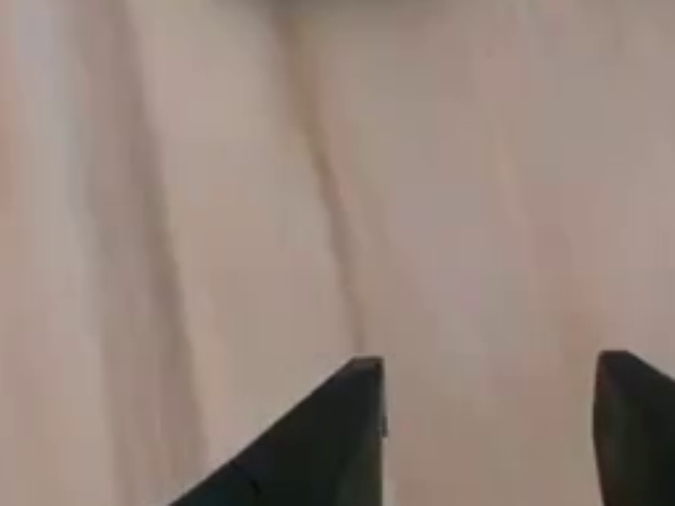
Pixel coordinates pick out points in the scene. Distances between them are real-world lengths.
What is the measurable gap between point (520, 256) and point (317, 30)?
0.270 ft

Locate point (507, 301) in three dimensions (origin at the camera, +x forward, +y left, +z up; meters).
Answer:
(0.209, -0.043, -0.012)

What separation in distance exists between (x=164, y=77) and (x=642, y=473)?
0.189 m

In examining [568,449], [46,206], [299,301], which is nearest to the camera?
[568,449]

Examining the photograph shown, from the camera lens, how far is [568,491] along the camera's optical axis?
0.201m

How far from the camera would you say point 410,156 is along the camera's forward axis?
0.722ft

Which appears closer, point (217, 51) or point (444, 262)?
point (444, 262)

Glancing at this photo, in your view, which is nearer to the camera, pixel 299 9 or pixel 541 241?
pixel 541 241

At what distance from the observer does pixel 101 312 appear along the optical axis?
0.784 feet

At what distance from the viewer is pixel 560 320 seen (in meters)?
0.205

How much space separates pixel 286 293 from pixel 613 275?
83 mm

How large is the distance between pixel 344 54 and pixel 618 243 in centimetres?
8.7

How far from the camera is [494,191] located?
21.3 cm

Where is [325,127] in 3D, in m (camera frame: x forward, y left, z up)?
(0.227, 0.003, 0.033)

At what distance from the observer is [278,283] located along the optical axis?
22.6 centimetres

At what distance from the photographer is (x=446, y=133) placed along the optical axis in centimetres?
21.8

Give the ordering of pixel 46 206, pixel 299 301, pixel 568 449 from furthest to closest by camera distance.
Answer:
pixel 46 206 > pixel 299 301 > pixel 568 449

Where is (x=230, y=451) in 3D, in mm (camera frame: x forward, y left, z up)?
(225, 27, -52)

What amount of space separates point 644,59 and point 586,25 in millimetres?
17

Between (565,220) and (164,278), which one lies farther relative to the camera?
(164,278)

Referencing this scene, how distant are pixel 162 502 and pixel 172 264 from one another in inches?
2.47

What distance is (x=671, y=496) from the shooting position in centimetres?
7.8

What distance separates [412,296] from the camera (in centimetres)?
21.6
